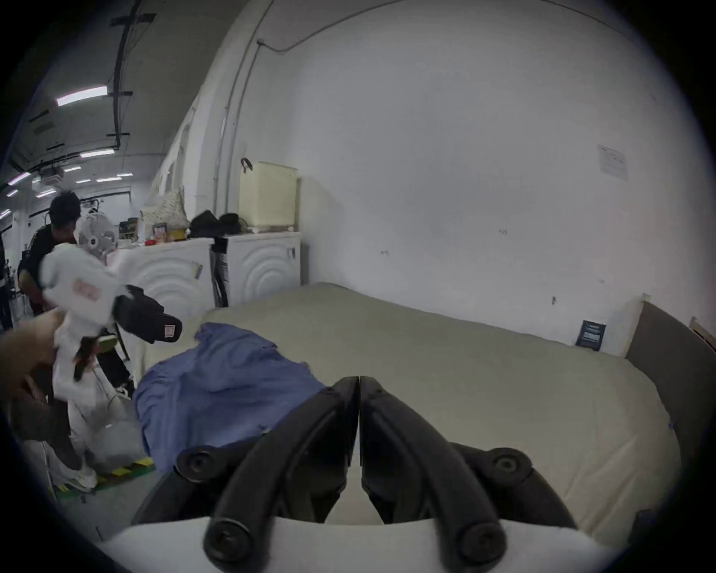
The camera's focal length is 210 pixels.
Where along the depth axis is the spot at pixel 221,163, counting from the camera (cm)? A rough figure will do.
146 centimetres
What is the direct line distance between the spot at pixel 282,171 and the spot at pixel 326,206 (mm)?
419 millimetres
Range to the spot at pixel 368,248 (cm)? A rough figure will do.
129 centimetres
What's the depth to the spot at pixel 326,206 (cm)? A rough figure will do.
142 centimetres
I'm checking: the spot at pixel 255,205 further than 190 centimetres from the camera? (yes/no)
No
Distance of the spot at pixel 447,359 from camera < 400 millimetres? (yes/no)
No
